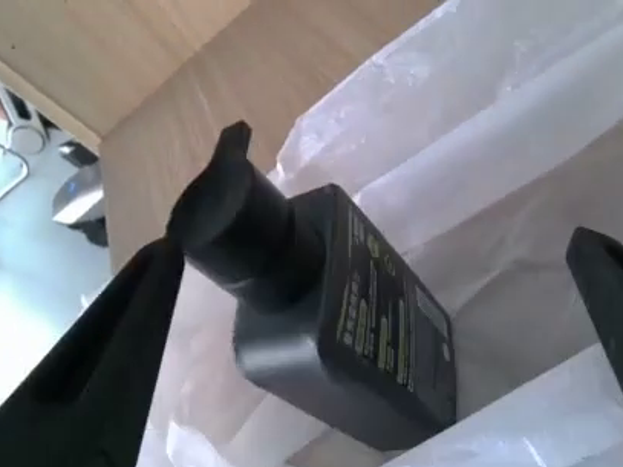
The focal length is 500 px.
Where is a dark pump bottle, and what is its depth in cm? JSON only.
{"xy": [342, 343], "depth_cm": 12.9}
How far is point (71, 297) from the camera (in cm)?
189.8
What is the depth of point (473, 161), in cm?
20.2
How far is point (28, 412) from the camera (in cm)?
7.2
